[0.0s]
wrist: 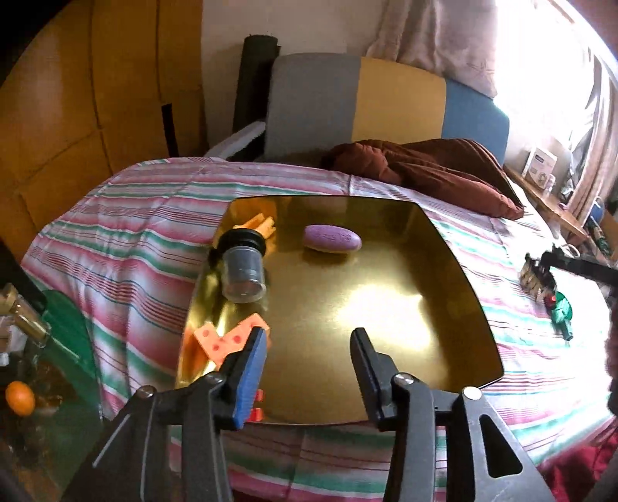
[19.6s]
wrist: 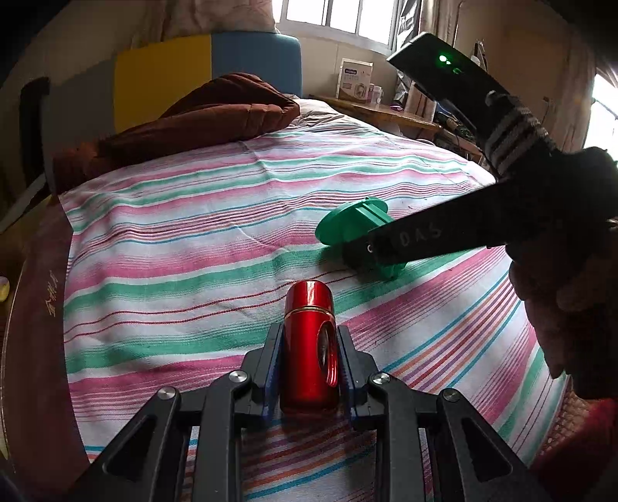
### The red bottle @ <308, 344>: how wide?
2.4 cm.

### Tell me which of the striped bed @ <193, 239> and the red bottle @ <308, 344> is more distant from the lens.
The striped bed.

